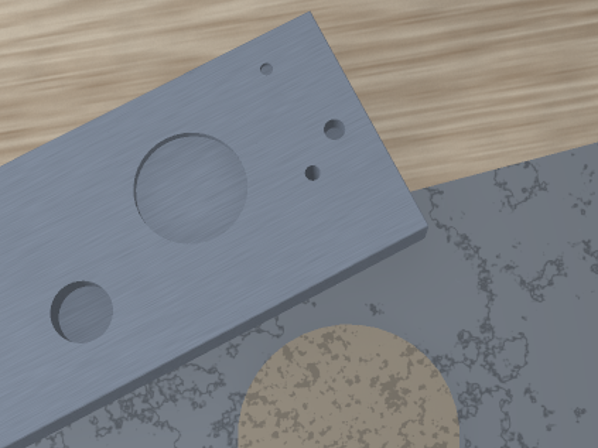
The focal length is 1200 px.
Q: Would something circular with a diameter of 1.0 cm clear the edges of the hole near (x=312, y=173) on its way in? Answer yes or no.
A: No
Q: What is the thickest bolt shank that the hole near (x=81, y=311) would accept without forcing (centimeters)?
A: Roughly 2.7 cm
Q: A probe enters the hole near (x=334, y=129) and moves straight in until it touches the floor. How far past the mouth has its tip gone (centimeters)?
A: Roughly 1.4 cm
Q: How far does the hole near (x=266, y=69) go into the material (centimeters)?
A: Roughly 0.3 cm
